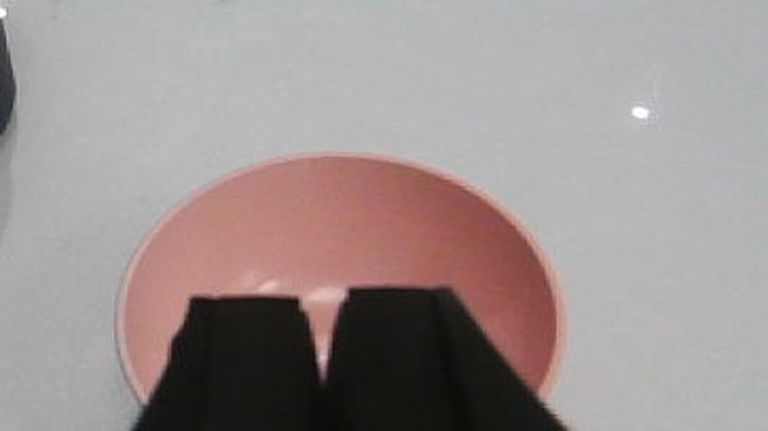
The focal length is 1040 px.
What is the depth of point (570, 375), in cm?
36.0
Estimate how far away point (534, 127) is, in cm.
46.9
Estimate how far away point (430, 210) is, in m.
0.36
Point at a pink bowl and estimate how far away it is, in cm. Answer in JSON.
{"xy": [316, 225], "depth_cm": 37.2}
